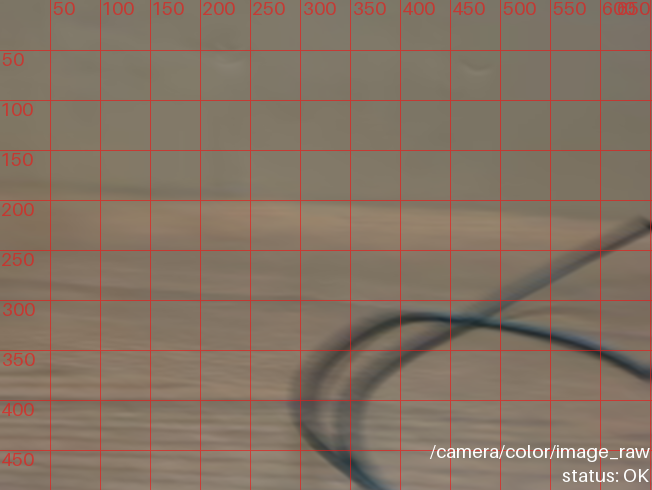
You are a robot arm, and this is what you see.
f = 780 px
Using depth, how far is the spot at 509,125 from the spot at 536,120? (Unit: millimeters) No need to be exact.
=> roughly 20 mm
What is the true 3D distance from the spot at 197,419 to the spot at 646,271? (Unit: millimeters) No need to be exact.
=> roughly 327 mm
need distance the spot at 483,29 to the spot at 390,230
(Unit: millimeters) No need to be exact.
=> roughly 165 mm
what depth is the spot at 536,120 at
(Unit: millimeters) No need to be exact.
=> roughly 599 mm
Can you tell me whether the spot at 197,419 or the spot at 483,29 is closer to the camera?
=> the spot at 197,419
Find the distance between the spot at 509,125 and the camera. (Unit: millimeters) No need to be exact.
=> roughly 602 mm
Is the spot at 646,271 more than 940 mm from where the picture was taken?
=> no
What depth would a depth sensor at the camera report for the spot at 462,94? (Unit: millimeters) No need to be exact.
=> roughly 598 mm
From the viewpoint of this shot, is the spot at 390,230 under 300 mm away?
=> no
